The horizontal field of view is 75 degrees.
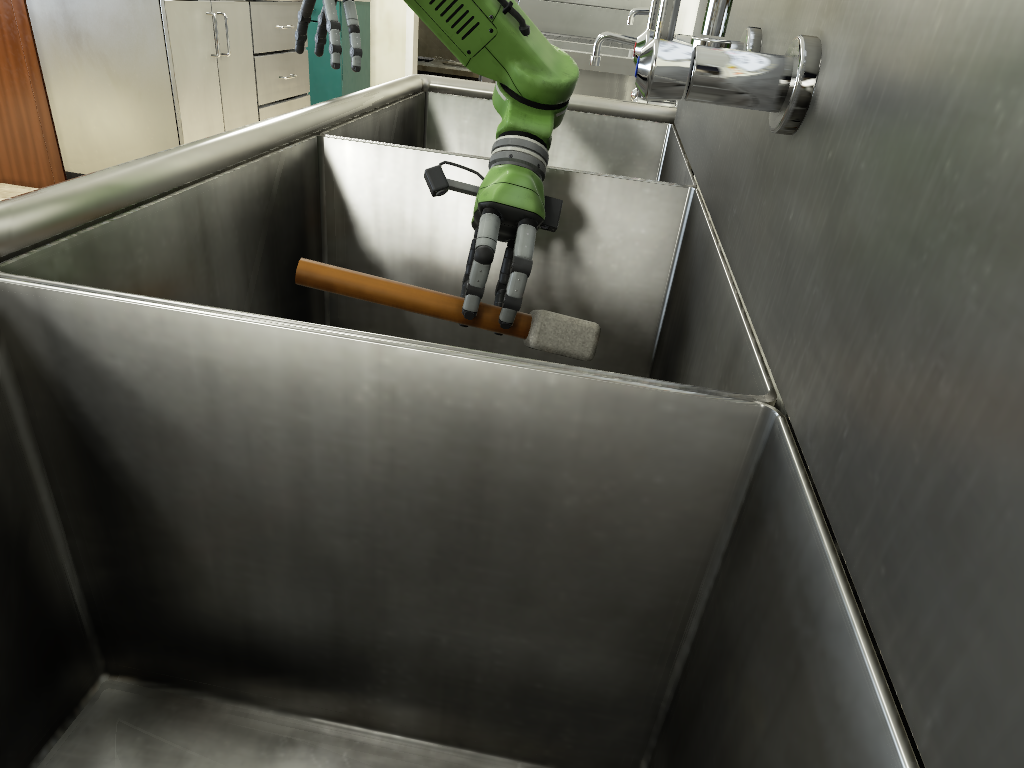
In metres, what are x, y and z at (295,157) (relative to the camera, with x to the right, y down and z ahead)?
(-0.247, -0.259, 0.761)

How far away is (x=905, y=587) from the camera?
20.6cm

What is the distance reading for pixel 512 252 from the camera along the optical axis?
0.70 metres

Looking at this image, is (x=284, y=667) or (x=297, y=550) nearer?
(x=297, y=550)

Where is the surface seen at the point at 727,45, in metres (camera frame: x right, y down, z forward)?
(0.156, -0.245, 0.483)

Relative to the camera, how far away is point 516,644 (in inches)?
18.51

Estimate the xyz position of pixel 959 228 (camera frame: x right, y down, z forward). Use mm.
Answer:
(141, -49, 210)

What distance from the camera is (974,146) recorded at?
209 mm

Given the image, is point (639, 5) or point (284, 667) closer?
point (284, 667)

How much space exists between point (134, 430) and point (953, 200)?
1.467 feet

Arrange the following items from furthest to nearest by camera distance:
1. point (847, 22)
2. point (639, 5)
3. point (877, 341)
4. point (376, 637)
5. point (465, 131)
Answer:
point (639, 5) > point (465, 131) > point (376, 637) > point (847, 22) > point (877, 341)

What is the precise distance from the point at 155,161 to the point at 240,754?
0.48 metres

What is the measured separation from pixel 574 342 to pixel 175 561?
392 millimetres

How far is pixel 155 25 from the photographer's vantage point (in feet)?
9.01

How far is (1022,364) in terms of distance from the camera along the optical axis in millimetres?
170

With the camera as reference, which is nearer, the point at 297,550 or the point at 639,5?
the point at 297,550

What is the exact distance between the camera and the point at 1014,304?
0.18 meters

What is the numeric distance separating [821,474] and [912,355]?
3.01 inches

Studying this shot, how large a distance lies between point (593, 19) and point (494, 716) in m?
3.09

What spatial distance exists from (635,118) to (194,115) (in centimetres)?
255.8

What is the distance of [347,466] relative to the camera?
1.358 ft

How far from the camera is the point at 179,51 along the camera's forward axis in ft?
9.31

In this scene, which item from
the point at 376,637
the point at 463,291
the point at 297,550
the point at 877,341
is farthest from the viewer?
the point at 463,291
